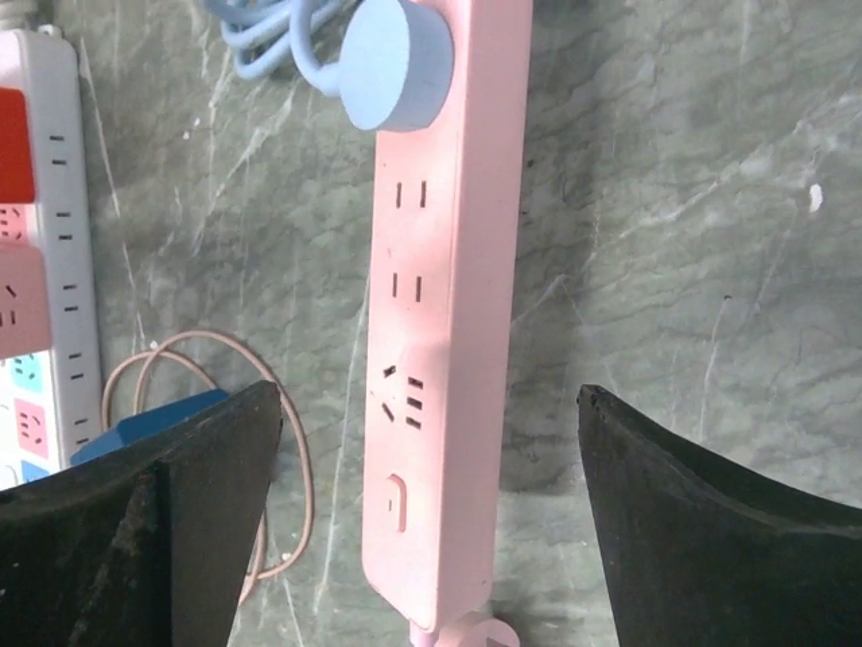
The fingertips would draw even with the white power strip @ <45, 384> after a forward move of eleven centimetres.
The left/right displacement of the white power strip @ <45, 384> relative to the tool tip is twenty-four centimetres left.
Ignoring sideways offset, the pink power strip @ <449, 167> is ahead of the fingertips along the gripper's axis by six centimetres.
